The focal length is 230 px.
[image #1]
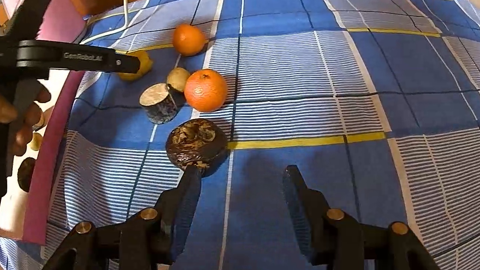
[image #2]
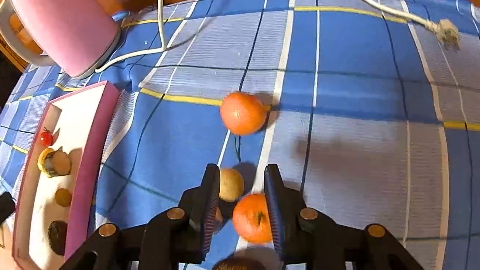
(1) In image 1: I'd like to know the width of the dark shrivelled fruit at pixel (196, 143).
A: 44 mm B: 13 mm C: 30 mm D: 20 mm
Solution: A
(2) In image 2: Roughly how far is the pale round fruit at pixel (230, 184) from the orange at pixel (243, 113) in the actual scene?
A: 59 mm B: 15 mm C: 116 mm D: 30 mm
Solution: A
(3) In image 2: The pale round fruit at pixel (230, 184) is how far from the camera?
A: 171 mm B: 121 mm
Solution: A
